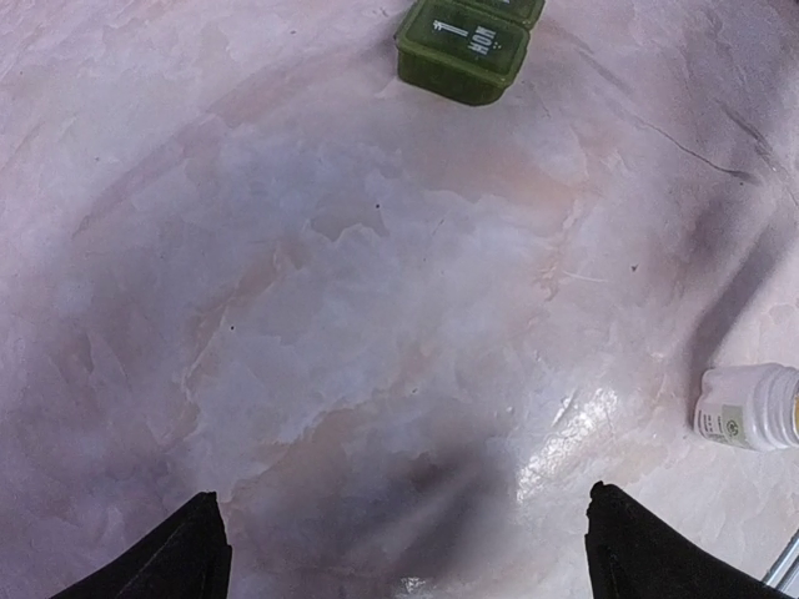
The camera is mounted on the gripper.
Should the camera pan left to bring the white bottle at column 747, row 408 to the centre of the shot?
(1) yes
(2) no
(2) no
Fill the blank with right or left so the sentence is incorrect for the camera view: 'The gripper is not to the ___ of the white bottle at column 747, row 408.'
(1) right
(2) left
(2) left
